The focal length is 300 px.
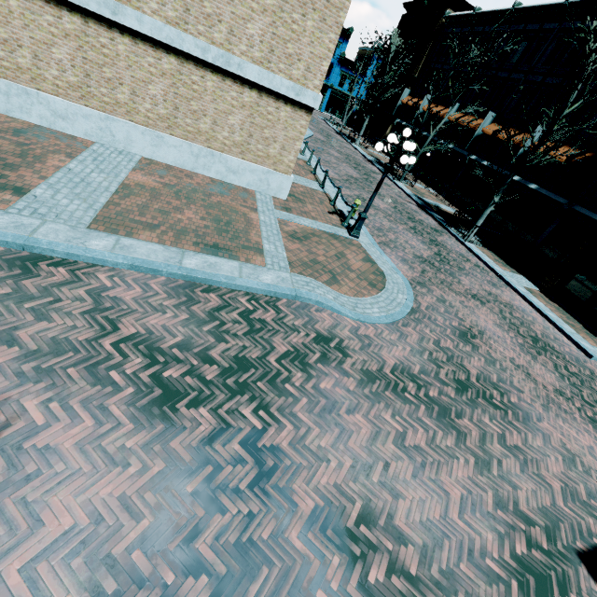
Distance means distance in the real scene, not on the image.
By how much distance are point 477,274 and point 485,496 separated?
10837 mm

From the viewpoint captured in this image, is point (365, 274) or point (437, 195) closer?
point (365, 274)

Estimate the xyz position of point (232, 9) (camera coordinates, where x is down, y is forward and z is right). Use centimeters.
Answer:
(-765, 791, -174)

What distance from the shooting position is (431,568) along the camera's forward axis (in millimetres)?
3656

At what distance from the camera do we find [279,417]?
446 centimetres

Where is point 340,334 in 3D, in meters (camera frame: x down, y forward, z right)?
(0.79, 6.53, 0.93)

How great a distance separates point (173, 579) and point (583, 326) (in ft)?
54.9

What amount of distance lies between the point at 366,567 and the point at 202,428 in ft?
8.22

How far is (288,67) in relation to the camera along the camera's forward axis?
889 cm

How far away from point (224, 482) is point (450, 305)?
8.75 metres

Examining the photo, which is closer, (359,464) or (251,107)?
(359,464)

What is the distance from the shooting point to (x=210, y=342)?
5062mm

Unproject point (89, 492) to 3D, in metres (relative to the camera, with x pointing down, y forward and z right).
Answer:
(1.98, 3.04, -2.14)

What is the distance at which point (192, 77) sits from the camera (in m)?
8.68

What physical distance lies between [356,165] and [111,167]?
19.6m

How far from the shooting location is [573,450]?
638 centimetres

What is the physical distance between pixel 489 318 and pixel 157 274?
10.2 m

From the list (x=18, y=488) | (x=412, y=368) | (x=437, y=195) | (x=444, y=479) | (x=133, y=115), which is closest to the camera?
(x=18, y=488)

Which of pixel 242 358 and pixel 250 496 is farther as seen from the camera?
pixel 242 358

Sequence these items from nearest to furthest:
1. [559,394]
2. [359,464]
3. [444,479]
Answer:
[359,464] < [444,479] < [559,394]

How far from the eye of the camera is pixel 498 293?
491 inches

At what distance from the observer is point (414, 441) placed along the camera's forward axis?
5.03 metres

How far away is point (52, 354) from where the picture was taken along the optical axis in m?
3.96
